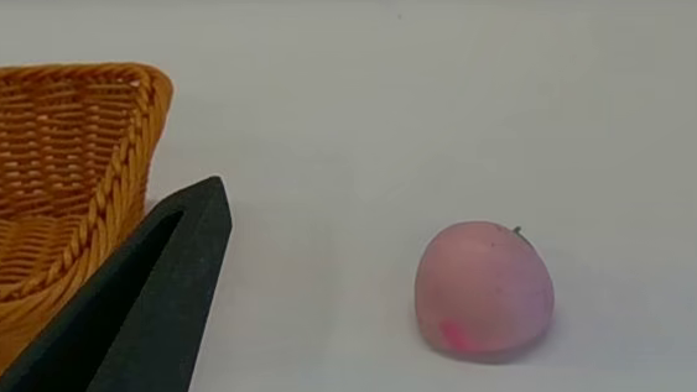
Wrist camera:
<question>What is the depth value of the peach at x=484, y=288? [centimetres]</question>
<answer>I'd estimate 33.0 centimetres.</answer>
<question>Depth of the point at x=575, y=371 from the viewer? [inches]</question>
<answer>The depth is 13.2 inches.</answer>
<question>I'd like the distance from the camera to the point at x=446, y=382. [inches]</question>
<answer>Its depth is about 13.5 inches.</answer>
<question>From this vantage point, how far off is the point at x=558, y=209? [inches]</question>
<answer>The point at x=558, y=209 sits about 16.9 inches away.</answer>
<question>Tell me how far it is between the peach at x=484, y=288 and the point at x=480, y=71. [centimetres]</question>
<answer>About 27.3 centimetres apart.</answer>
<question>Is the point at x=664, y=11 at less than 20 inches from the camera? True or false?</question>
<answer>false</answer>
